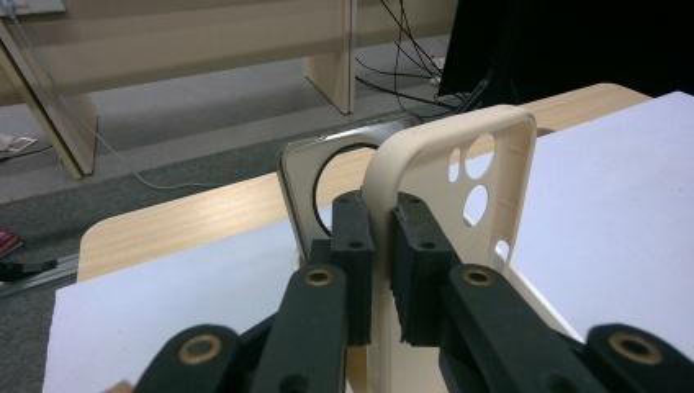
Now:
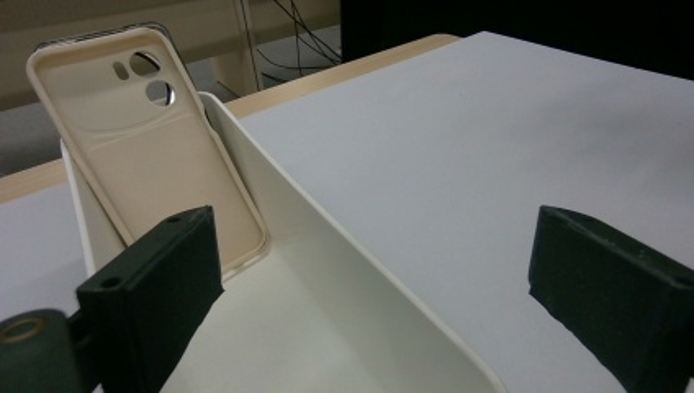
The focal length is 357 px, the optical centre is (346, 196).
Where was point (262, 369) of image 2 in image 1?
out of view
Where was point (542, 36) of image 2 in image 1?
out of view
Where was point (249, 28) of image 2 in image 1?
[353, 30]
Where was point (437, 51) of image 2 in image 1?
[624, 114]
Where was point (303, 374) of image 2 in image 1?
out of view
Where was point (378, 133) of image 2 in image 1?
[588, 238]
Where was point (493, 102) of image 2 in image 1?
out of view
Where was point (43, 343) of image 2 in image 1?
on the gripper
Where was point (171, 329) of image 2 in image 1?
on the gripper
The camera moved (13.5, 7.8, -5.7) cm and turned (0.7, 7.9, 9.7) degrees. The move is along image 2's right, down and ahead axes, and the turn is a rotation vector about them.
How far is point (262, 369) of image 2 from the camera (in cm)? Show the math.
Match in image 1: out of view, so can't triangulate
Depth by eye: about 19.9 cm
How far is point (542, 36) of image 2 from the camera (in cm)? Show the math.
Match in image 1: out of view, so can't triangulate
Depth by eye: about 108.1 cm
